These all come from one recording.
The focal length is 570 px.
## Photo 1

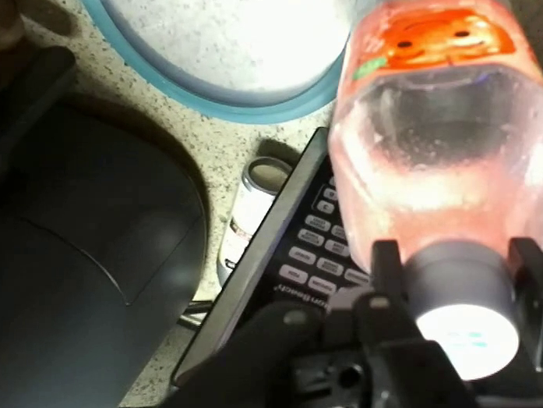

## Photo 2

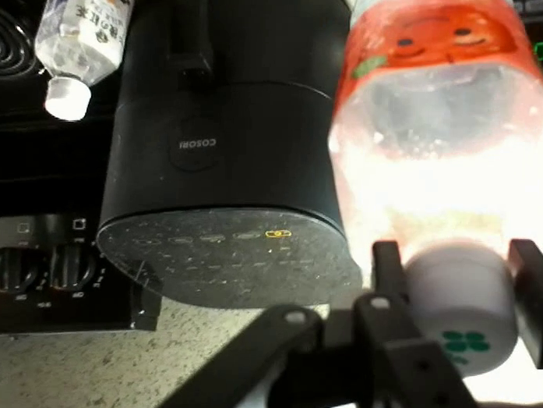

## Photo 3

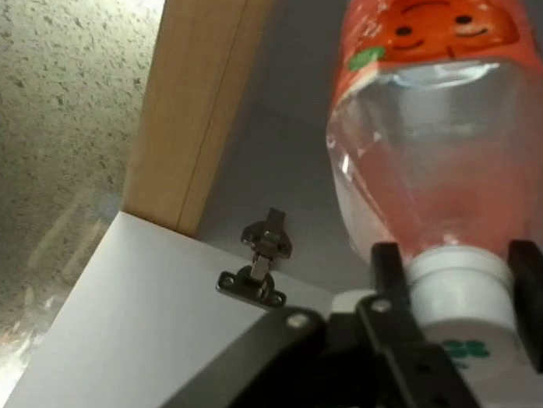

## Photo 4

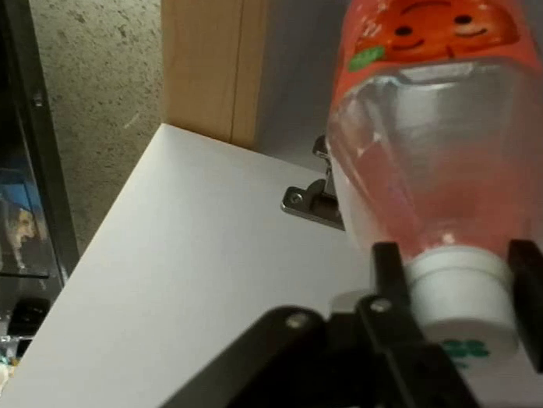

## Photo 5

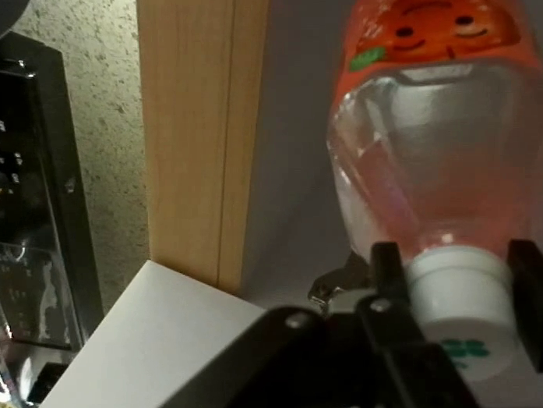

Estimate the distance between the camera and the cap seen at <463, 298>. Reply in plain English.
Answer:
Approximately 0.140 m.
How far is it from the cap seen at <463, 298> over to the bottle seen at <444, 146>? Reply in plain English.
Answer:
About 0.054 m.
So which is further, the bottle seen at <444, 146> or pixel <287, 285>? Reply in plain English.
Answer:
It's pixel <287, 285>.
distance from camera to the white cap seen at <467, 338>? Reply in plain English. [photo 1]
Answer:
About 0.143 m.
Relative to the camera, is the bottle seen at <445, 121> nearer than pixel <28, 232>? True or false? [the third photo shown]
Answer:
True.
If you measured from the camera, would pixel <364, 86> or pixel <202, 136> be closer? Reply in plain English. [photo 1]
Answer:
Looks like pixel <364, 86>.
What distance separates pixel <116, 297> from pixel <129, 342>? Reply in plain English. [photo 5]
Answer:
Somewhere around 0.699 m.
